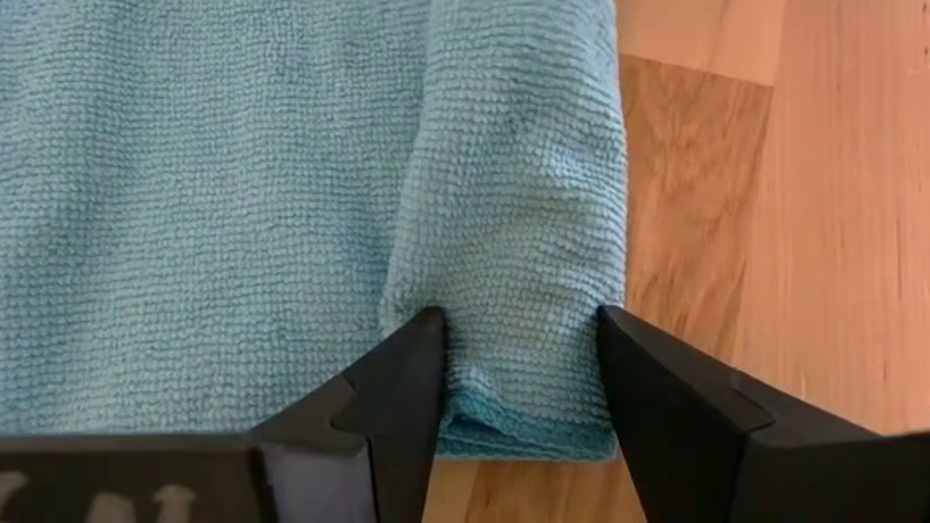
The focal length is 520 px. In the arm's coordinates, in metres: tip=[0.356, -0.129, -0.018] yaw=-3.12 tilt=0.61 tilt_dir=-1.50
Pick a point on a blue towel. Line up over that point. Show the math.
Blue towel: pixel (290, 142)
Going straight down, the gripper lands at: (516, 332)
Gap right in the picture ~ -0.052 m
Gap up in the picture ~ 0.044 m
Picture right, in the arm's axes = (cos(yaw), sin(yaw)) = (cos(-3.12), sin(-3.12)) = (-1.000, -0.022)
Picture up, in the arm's axes = (-sin(yaw), cos(yaw)) = (0.022, -1.000)
Move = gap right * picture right + gap up * picture up = -0.052 * (-1.000, -0.022) + 0.044 * (0.022, -1.000) = (0.053, -0.043) m
Goal = tip + move = (0.356, -0.129) + (0.053, -0.043) = (0.409, -0.172) m
Length of the move = sqrt(0.053**2 + (-0.043)**2) = 0.068 m
Already lined up (within 0.02 m)? 0.068 >= 0.02, so no
